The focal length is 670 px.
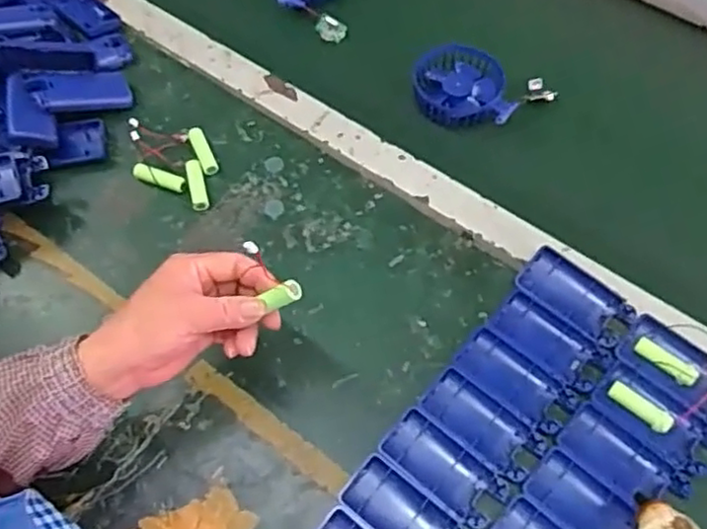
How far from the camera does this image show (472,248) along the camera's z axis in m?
0.596

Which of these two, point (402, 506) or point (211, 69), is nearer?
point (402, 506)

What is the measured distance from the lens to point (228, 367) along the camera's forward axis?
21.57 inches

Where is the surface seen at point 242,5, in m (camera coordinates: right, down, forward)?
(-0.136, -0.318, 0.819)

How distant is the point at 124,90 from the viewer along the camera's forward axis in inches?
26.85

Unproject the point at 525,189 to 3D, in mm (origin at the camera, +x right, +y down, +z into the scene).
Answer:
(175, -76, 679)

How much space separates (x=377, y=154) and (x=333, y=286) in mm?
146

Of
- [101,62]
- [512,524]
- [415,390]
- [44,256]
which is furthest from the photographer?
[101,62]

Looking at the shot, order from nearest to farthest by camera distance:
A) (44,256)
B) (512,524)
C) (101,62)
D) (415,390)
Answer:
(512,524)
(415,390)
(44,256)
(101,62)

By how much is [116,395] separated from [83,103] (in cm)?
33.4

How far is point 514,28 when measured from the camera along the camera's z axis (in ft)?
2.446

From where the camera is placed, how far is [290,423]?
52.9 cm

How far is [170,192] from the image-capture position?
62.7 centimetres

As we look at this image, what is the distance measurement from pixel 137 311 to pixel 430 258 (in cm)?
26.3

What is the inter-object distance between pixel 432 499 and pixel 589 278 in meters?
0.228

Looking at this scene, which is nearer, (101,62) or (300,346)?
(300,346)

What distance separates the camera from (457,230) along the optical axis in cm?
60.5

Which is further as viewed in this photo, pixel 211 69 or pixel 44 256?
pixel 211 69

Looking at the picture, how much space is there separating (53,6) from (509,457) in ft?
2.131

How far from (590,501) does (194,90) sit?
0.528 metres

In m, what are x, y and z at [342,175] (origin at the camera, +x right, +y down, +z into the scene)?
(-0.011, -0.085, 0.634)

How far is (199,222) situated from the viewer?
615 mm

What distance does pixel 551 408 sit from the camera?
516 mm
